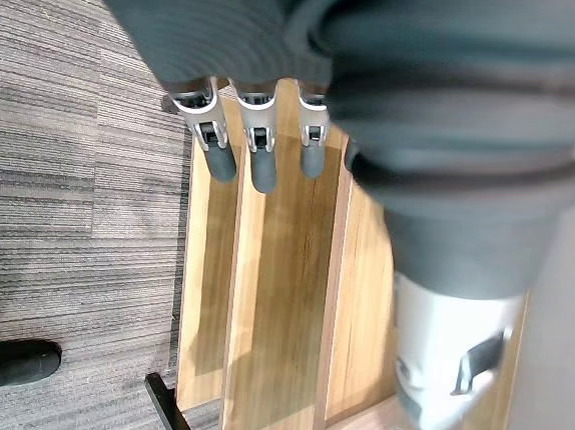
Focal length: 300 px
Question: how far away is the spot at (362, 269) from the camera in this shot
No need to be exact.
Answer: 21 centimeters

Question: Which sits closer to the camera, the bottom boards near (270, 306) or the spot at (90, 359), in this frame?
Answer: the bottom boards near (270, 306)

Question: Depth reading at the spot at (369, 179)? No need to be exact.
Answer: 6 centimeters

Question: How far does the camera sit from the spot at (270, 355)? No need to be exact.
Answer: 38 centimeters

Question: Where along the depth axis is the spot at (53, 166), counting from the camera? No need to be exact.
Answer: 46 centimeters

Question: Where along the depth axis is the spot at (32, 227), counting from the camera? No need to be exact.
Answer: 45 centimeters

Question: Depth to the spot at (76, 397), please. No need to be exact.
Answer: 50 centimeters

Question: Between the spot at (53, 166) and the bottom boards near (270, 306), what's the distance? No need to be exact.
Answer: 39 centimeters

